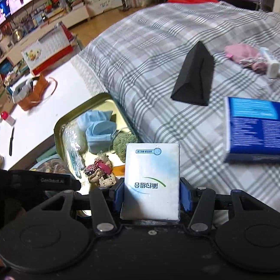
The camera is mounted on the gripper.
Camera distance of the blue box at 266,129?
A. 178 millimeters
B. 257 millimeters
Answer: A.
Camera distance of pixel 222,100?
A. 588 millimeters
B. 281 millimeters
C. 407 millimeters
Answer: B.
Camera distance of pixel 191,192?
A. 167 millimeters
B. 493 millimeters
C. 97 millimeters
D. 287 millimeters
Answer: C.
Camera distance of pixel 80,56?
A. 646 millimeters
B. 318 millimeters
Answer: A.
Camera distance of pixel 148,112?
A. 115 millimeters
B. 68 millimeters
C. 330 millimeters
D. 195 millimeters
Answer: C.
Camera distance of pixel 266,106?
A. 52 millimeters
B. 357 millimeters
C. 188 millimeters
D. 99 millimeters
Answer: C.
